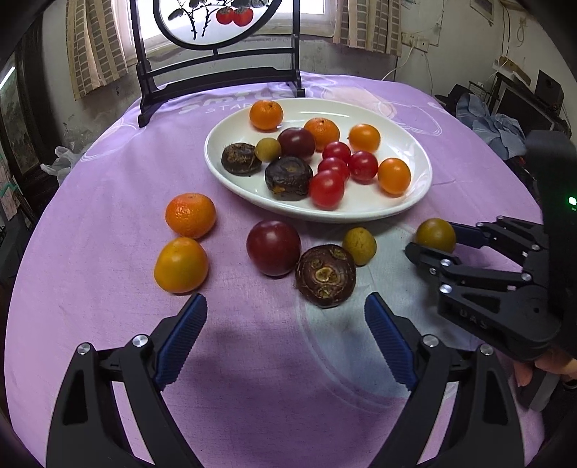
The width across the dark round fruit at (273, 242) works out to 4 cm.
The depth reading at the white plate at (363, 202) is 20 cm.
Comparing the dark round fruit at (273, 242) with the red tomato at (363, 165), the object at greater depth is the red tomato.
